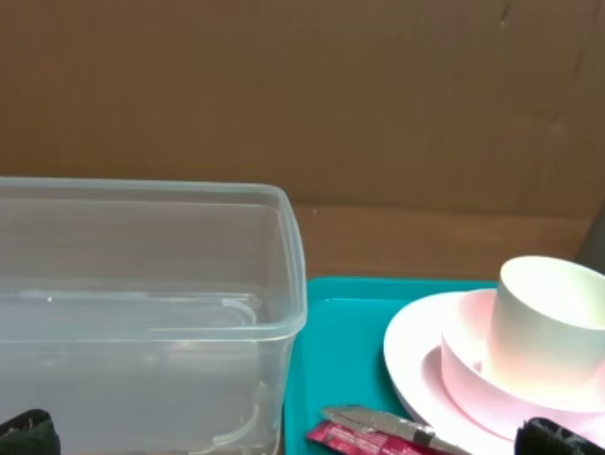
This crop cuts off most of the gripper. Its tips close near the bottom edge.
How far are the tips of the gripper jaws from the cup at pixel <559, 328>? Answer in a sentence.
Distance from the claw tips to the cup at pixel <559, 328> is estimated at 22.2 centimeters.
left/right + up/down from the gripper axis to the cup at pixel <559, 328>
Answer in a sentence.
To line the gripper up with the cup at pixel <559, 328> in its own frame, it should move 14.8 centimeters to the right and 7.3 centimeters down.
